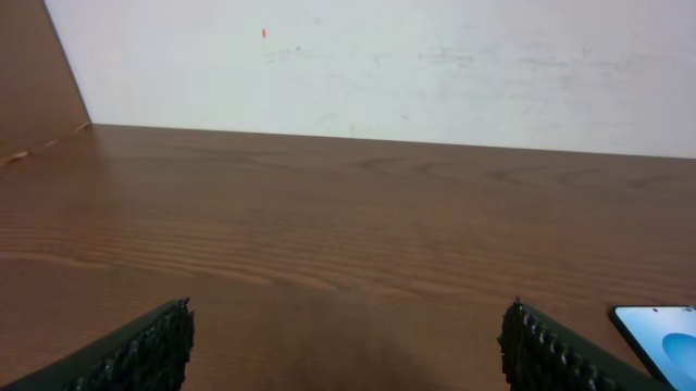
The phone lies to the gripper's right.
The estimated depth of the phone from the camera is 28 centimetres.
